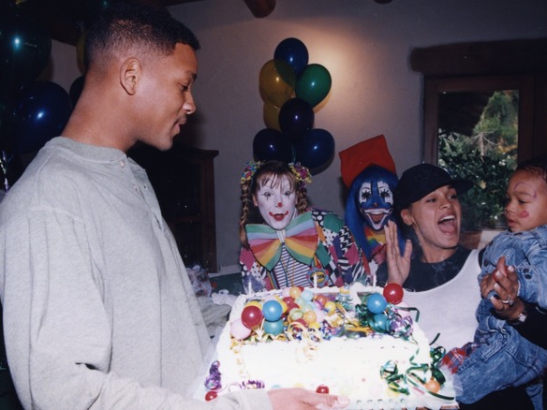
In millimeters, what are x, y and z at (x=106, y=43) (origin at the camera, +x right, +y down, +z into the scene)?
(-490, -473, 1191)

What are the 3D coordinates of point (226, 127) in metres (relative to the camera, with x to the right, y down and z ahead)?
(-0.65, -1.05, 5.57)

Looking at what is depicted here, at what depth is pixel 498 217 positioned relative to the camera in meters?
3.56

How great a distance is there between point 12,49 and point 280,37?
10.9 ft

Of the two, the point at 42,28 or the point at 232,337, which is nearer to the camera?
the point at 232,337

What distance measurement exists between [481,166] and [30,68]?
400 centimetres

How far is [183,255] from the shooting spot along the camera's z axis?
16.2 ft

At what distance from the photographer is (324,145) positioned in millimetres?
4328

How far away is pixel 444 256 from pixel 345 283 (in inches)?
37.3

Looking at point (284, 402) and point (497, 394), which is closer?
point (284, 402)

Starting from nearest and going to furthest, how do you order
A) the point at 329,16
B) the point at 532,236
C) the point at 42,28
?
the point at 532,236 → the point at 42,28 → the point at 329,16

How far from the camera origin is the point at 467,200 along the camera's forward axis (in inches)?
153

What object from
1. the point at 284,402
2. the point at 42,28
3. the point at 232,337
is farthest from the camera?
the point at 42,28

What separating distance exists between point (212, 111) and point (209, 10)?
1359mm

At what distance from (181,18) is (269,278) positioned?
4.31 m

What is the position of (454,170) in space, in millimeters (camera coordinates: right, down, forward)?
(1867, -352, 4241)

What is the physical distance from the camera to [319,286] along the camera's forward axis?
283cm

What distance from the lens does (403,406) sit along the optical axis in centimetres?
128

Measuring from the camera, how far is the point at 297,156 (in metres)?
4.31

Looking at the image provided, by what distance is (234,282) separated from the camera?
15.2 feet

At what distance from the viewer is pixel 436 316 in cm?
197

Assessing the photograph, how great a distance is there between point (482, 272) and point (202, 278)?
1976 millimetres

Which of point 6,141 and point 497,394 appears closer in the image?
point 497,394
